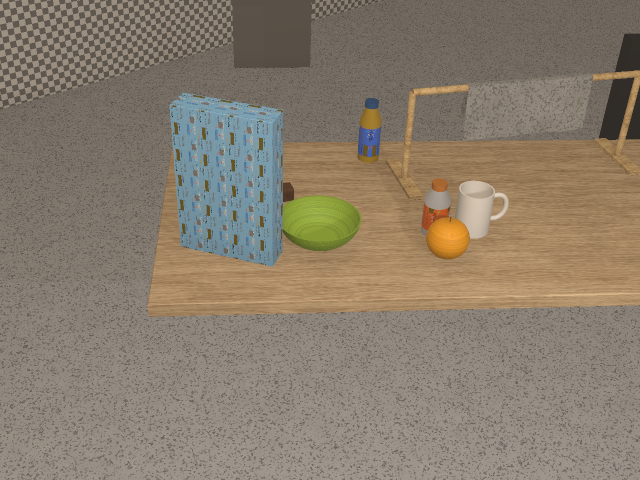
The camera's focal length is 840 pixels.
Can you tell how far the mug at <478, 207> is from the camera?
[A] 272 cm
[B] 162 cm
[B] 162 cm

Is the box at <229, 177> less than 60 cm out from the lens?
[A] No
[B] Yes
[A] No

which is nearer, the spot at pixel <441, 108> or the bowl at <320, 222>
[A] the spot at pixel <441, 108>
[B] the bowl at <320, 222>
[B] the bowl at <320, 222>

